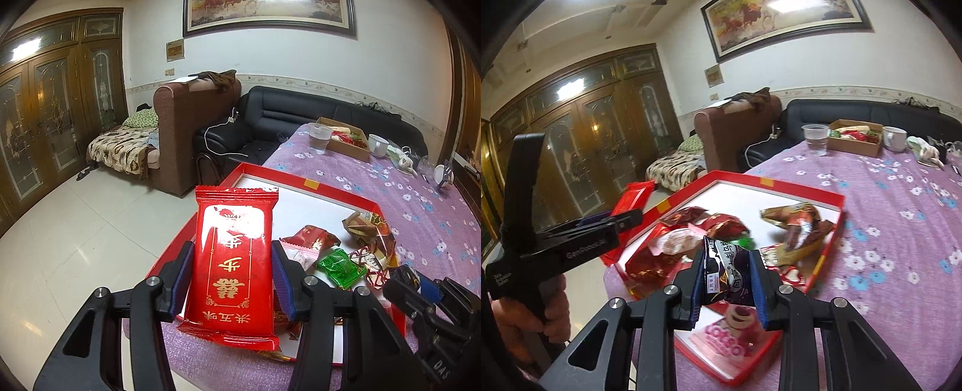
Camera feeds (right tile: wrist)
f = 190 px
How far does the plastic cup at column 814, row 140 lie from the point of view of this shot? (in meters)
0.43 m

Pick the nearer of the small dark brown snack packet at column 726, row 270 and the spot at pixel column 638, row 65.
the small dark brown snack packet at column 726, row 270

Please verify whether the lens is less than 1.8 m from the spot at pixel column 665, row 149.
no

